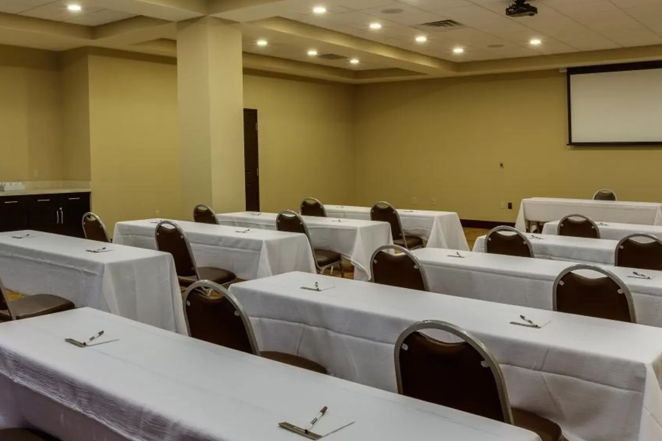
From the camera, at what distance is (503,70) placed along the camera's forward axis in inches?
511

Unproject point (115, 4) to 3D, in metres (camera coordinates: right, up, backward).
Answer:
(-2.37, 2.38, -7.08)

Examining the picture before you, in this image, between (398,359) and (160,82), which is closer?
(398,359)

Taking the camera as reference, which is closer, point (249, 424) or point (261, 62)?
point (249, 424)

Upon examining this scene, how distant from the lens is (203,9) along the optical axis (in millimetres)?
7775

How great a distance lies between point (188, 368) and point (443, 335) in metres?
1.30

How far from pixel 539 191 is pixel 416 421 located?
40.4ft

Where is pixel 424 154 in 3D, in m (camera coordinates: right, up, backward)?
(1.96, 1.42, -14.68)

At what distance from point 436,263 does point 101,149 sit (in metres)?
6.65

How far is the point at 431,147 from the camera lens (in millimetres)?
14561

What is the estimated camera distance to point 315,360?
3.30m

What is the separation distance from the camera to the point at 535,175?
13.4 m

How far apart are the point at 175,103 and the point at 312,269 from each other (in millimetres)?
6012

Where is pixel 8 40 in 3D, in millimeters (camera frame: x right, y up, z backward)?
(-4435, 2476, -8716)

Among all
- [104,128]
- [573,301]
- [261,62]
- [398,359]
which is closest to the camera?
[398,359]

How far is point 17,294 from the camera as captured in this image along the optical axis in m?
6.45

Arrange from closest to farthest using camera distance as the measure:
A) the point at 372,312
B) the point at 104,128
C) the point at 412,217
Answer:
the point at 372,312 < the point at 412,217 < the point at 104,128

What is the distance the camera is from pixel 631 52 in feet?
38.7

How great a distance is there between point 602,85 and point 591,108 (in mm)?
428

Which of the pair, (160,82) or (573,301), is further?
(160,82)

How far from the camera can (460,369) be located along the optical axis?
229cm

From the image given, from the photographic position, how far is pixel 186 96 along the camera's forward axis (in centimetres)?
813

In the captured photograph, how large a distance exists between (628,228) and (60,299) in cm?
541
